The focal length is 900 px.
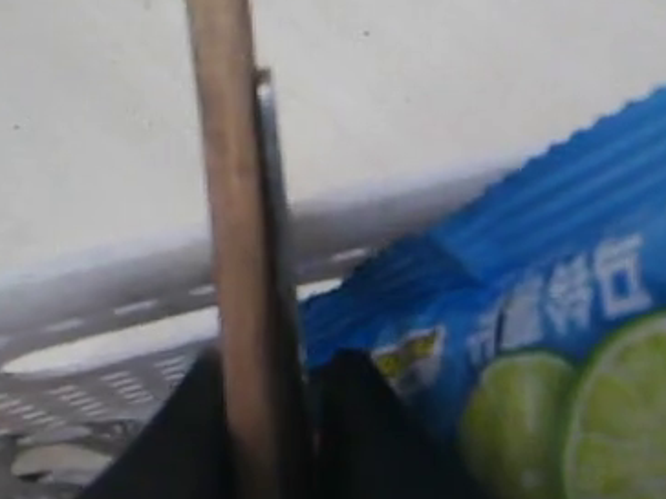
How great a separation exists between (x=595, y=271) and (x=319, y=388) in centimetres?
4.0

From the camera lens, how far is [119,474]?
0.280 feet

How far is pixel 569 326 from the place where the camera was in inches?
3.52

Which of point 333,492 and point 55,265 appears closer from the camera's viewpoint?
point 333,492

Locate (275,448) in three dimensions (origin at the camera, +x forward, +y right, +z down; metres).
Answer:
(0.094, -0.006, 0.020)

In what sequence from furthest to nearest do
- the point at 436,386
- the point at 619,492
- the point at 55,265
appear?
the point at 55,265 → the point at 436,386 → the point at 619,492

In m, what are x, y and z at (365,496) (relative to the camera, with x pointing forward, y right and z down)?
(0.086, 0.003, 0.023)

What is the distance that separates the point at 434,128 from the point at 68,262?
0.087 meters

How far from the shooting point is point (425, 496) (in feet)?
0.278

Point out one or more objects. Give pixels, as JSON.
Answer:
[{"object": "chopsticks", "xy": [229, 152]}]

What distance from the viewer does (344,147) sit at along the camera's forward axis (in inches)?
8.07

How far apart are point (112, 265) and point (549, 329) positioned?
123mm

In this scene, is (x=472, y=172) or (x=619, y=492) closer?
(x=619, y=492)

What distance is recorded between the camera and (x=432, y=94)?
21.0 cm

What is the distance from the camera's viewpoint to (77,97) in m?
0.204

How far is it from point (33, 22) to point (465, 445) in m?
0.156

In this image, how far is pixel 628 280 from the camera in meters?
0.084

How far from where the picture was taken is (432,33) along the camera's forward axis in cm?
21.3
